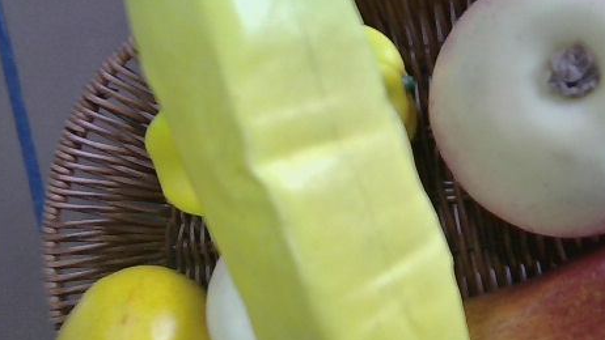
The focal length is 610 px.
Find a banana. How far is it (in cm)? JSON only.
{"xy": [259, 64], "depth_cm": 8.8}
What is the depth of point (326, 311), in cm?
9.4
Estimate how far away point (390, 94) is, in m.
0.202
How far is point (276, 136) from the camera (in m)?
0.090
